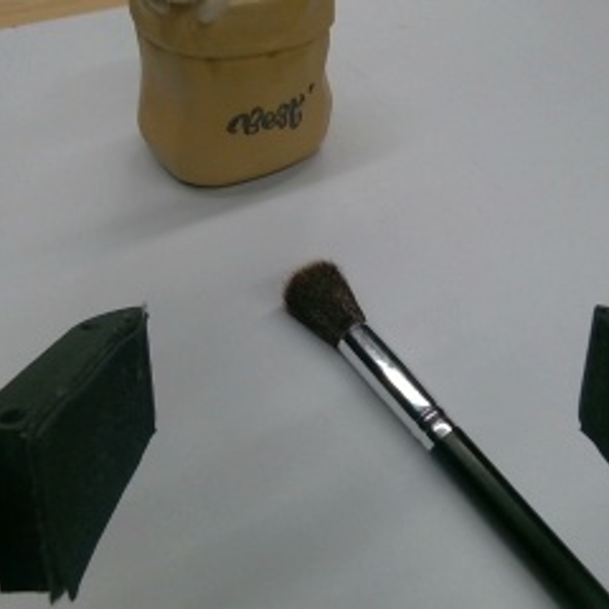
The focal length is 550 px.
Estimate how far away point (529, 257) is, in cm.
22.4
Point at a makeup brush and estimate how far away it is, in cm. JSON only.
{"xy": [318, 295], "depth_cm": 18.9}
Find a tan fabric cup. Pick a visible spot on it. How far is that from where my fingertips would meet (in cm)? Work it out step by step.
Where the fingertips would meet: pixel (357, 339), depth ≈ 11.4 cm
Tan fabric cup: pixel (237, 95), depth ≈ 20.6 cm
Forward = object depth − fingertip depth = 20.6 − 11.4 = 9.2 cm
Right of the fingertips ≈ -3.7 cm
Down from the fingertips ≈ -8.5 cm
Straight-line distance = √(forward² + right² + down²) = √(9.2² + (-3.7)² + (-8.5)²) = 13.1 cm
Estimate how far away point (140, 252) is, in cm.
21.6
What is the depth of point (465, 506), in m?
0.160
